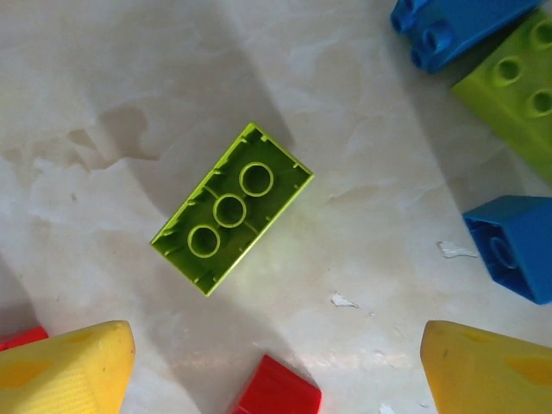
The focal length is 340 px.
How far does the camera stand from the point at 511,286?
12.7cm

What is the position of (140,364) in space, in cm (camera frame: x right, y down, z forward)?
(-6.6, 7.5, 16.4)

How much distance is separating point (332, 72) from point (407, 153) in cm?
4.7

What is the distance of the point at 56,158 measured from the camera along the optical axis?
0.529ft

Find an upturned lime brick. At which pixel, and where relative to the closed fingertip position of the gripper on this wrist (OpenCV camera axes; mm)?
(231, 210), offset (-19, -36, 45)

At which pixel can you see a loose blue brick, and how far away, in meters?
(509, 250), 0.119 meters

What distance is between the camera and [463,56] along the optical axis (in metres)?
0.137

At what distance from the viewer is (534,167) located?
0.135 m

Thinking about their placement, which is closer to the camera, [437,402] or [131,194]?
[437,402]

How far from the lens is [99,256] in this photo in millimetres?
162

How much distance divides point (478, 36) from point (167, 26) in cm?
12.5

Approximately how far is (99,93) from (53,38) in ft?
0.114

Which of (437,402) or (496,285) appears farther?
(496,285)

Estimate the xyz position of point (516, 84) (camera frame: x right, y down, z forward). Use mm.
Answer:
(84, -45, 118)

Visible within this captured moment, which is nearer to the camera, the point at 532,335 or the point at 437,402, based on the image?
the point at 437,402

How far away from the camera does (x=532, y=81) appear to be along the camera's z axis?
11.7 centimetres

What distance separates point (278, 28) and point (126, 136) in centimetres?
8.4

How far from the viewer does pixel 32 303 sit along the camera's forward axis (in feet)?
0.550

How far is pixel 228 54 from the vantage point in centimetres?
14.9
